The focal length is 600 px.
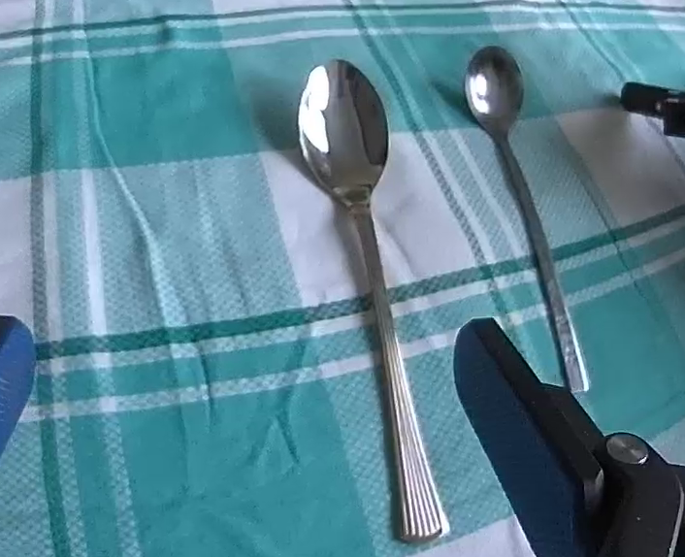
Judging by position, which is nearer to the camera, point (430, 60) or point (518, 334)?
point (518, 334)

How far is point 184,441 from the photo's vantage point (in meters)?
0.192

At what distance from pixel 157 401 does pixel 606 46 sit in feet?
1.184

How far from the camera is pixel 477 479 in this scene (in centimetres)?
20.8

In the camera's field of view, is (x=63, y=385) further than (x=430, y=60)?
No

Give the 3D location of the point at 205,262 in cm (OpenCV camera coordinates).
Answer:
(-5.2, -0.6, 22.6)

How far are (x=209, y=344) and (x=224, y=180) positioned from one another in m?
0.074

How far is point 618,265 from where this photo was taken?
273 millimetres

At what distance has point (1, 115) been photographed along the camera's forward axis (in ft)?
0.765

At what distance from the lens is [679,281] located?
27.8cm

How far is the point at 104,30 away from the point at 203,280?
153 mm

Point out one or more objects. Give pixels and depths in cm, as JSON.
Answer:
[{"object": "large spoon", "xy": [358, 239], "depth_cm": 24.3}, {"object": "small spoon", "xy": [518, 200], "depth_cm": 27.8}]

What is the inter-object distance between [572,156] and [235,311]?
19.8cm

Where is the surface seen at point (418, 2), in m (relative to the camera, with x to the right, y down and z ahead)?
(0.052, -0.167, 0.340)

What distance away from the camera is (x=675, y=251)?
287mm

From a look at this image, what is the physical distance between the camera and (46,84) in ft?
0.812

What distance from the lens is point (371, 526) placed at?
193 mm

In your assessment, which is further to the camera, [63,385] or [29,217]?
[29,217]
